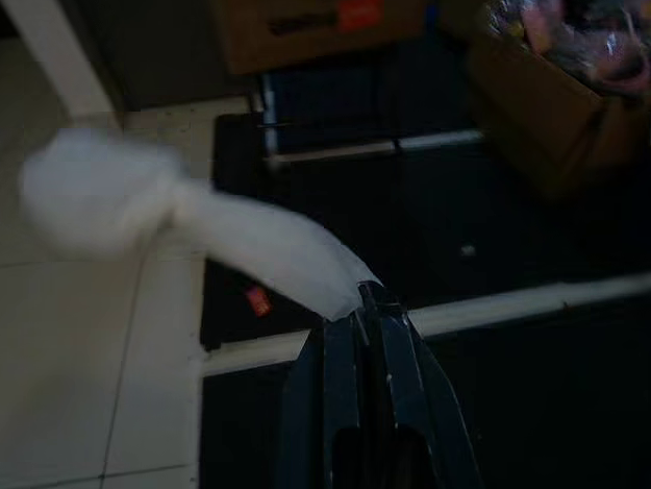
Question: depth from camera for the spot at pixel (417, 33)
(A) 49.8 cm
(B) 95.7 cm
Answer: B

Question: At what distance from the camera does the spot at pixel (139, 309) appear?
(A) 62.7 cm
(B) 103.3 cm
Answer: B

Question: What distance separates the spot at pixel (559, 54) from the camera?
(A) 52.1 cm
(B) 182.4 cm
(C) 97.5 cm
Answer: C

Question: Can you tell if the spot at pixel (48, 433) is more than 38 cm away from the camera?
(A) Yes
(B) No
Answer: A

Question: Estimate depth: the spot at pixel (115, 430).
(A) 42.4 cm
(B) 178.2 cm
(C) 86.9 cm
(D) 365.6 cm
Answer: C

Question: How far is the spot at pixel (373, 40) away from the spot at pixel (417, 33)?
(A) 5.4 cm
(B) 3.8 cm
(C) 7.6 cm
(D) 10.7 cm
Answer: D

